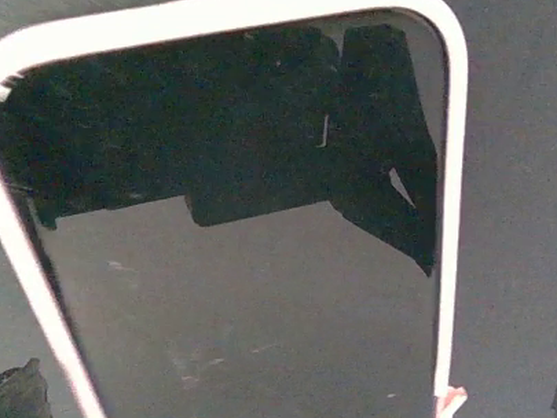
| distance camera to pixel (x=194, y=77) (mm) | 89 |
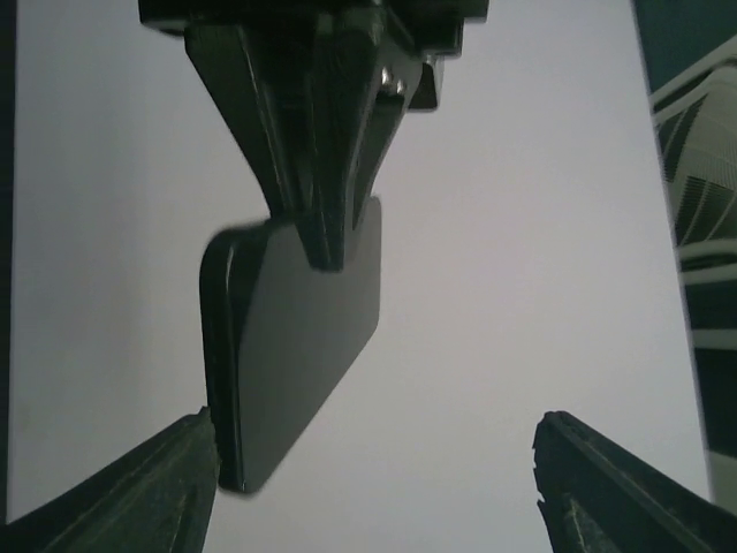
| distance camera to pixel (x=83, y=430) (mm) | 578 |
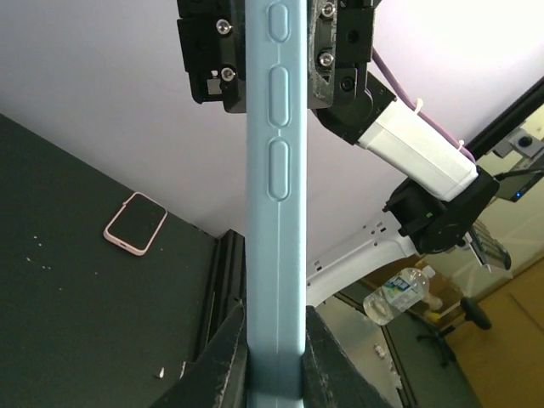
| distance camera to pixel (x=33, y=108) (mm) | 649 |
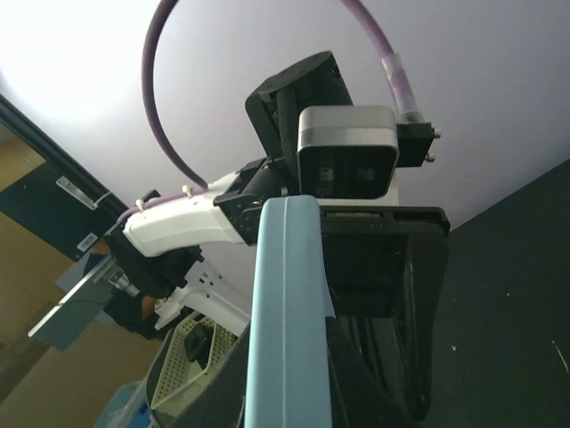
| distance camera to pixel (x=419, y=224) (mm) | 185 |
